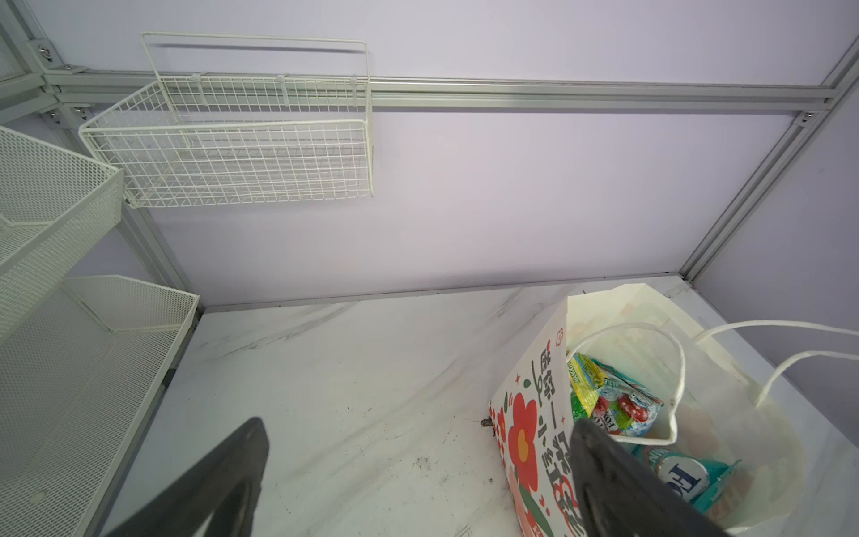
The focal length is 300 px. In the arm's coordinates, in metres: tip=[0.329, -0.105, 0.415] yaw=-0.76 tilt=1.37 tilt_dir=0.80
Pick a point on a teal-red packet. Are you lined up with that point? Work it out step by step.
Teal-red packet: at (625, 408)
Where the gripper would land if lowered vertically: below the image
Gap right in the image ~ 0.240 m
Gap up in the image ~ 0.125 m
Image right, in the arm's axes = (cos(yaw), sin(yaw)) = (cos(-0.76), sin(-0.76)) = (0.725, -0.689)
Image up, in the arm's axes = (-sin(yaw), cos(yaw)) = (0.689, 0.725)
Move = gap right * image right + gap up * image up = 0.240 * (0.725, -0.689) + 0.125 * (0.689, 0.725) = (0.260, -0.075) m
Goal = tip + move = (0.329, -0.105) + (0.260, -0.075) = (0.589, -0.180) m
Distance to move = sqrt(0.260**2 + (-0.075)**2) = 0.271 m
Lined up (within 0.02 m)? 0.271 >= 0.02, so no
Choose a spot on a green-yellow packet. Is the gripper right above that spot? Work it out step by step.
Green-yellow packet: at (583, 386)
Where the gripper would land if lowered vertically: below the image
Gap right in the image ~ 0.187 m
Gap up in the image ~ 0.135 m
Image right, in the arm's axes = (cos(yaw), sin(yaw)) = (cos(-0.76), sin(-0.76)) = (0.725, -0.689)
Image up, in the arm's axes = (-sin(yaw), cos(yaw)) = (0.689, 0.725)
Move = gap right * image right + gap up * image up = 0.187 * (0.725, -0.689) + 0.135 * (0.689, 0.725) = (0.229, -0.031) m
Goal = tip + move = (0.329, -0.105) + (0.229, -0.031) = (0.558, -0.136) m
Distance to move = sqrt(0.229**2 + (-0.031)**2) = 0.231 m
Lined up (within 0.02 m)? 0.231 >= 0.02, so no
